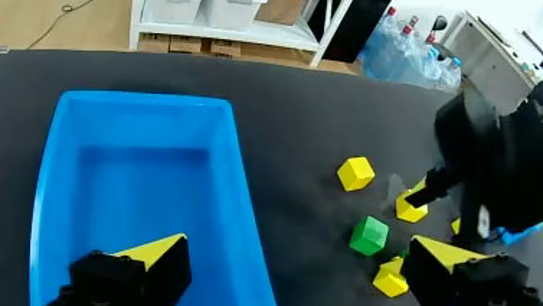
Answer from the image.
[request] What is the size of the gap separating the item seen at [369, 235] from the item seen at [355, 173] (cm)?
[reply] roughly 5.3 cm
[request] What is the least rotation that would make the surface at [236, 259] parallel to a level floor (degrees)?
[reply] roughly 85°
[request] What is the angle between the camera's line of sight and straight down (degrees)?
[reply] roughly 41°
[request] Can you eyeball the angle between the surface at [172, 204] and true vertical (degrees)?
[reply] roughly 89°
